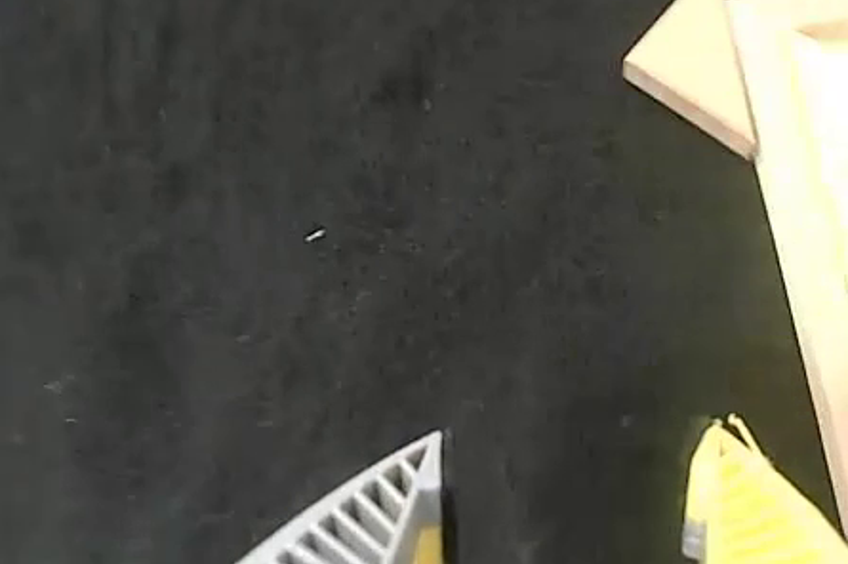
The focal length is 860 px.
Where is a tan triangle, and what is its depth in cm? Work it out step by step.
Pixel: (692, 54)
Endpoints: (626, 79), (738, 58)
Size in pixels = √((738 - 626)² + (79 - 58)²) = 114 px
Real size ≈ 2.5 cm
Depth = focal length · real size / size in pixels = 860 · 2.5 / 114 = 18.9 cm
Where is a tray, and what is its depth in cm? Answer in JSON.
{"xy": [803, 317], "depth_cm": 17.7}
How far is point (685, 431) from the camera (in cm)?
17.6
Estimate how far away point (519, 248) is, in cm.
18.9
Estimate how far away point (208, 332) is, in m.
0.188
